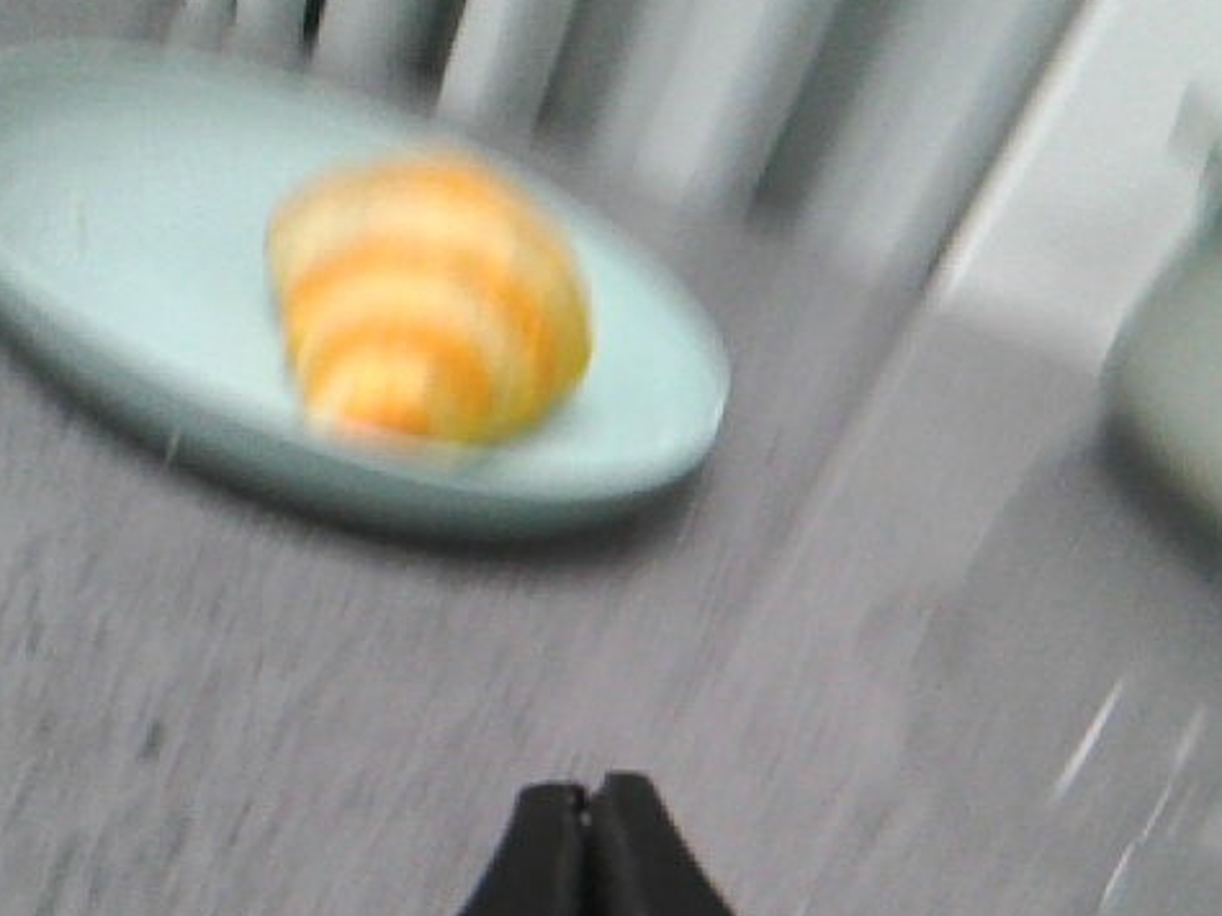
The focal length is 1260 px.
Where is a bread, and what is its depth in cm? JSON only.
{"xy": [428, 286], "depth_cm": 28.6}
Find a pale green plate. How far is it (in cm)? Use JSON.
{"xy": [109, 178], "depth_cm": 34.8}
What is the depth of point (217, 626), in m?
0.227
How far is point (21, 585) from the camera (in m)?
0.217
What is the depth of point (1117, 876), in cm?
27.7
